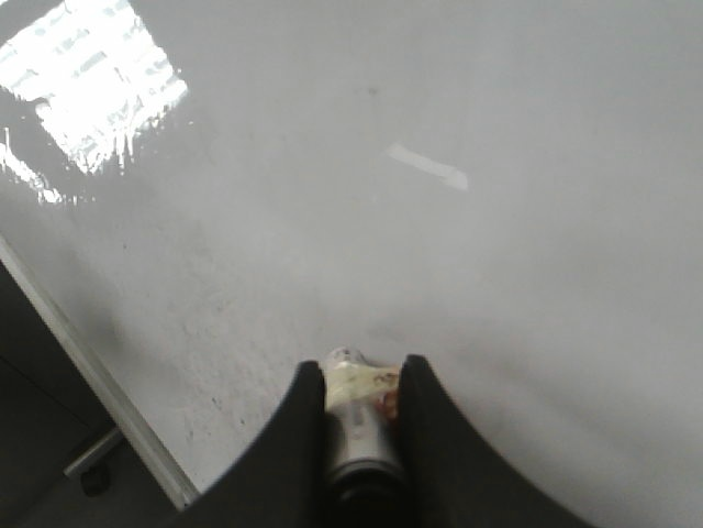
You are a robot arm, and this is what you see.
Prompt: I need to know if pixel (x=302, y=404) is closer than 60 mm to the camera. Return a boolean.
Response: False

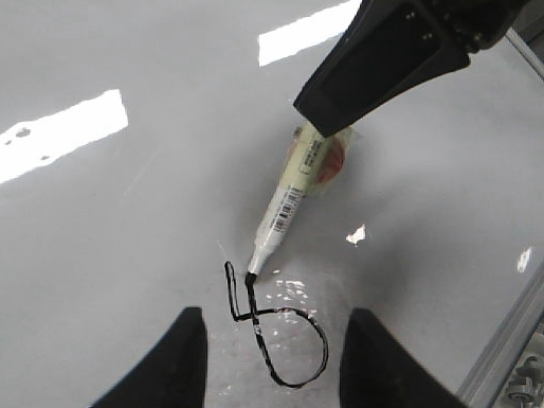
Prompt: I need to know if pixel (x=128, y=205) is closer than 400 mm to the camera. Return a boolean.
Response: True

